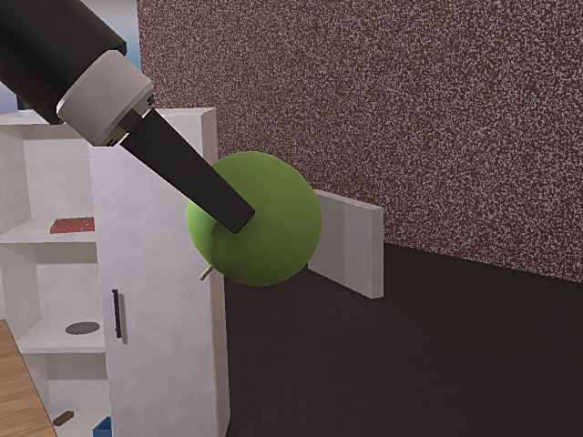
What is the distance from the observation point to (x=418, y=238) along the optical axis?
159.28 inches

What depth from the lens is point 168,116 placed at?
68.52 inches

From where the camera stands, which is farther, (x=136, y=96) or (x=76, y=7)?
(x=76, y=7)

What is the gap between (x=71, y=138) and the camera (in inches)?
80.22

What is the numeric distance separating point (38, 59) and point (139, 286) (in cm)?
147.3

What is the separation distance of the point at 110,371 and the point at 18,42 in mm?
1547

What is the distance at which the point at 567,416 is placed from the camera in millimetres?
2142

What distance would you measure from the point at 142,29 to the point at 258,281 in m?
5.66

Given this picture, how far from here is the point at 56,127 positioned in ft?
6.67

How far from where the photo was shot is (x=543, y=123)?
11.141 feet

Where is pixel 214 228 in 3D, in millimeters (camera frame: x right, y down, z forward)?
(-40, 5, 378)

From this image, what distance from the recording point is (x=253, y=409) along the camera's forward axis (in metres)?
2.24

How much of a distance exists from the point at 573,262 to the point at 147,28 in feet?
12.22

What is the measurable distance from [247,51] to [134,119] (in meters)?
4.65

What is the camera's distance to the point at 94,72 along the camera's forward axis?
12.90 inches

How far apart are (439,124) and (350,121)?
2.070ft

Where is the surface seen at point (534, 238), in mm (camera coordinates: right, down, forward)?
(1168, 94, 3526)

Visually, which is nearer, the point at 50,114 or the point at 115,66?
the point at 115,66

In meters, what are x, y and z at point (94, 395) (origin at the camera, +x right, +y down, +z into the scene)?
(-0.592, 0.532, 2.199)

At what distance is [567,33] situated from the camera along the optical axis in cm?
324.2
